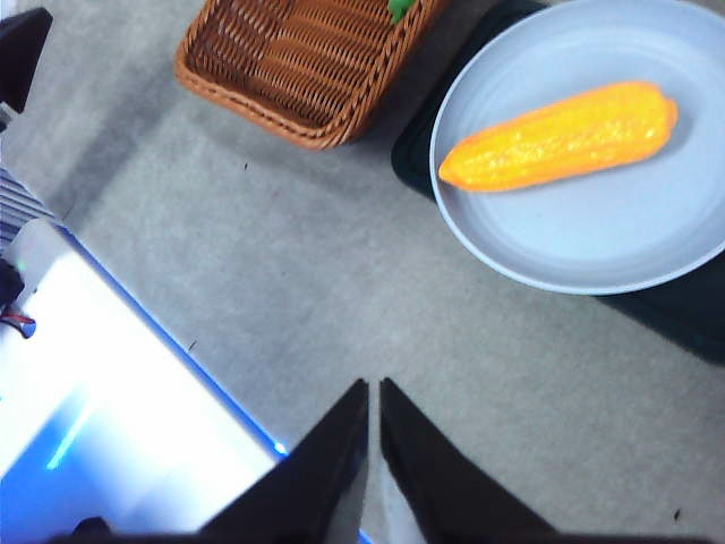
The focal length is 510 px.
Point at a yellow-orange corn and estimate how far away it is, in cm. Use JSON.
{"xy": [560, 136], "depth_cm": 30.1}
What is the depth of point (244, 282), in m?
0.416
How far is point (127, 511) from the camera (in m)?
0.392
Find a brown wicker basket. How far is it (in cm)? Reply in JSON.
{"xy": [306, 57], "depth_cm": 44.6}
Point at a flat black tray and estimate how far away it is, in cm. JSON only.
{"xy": [679, 306], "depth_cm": 29.4}
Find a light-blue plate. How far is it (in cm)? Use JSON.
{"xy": [588, 244], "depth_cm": 31.8}
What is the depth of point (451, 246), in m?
0.360
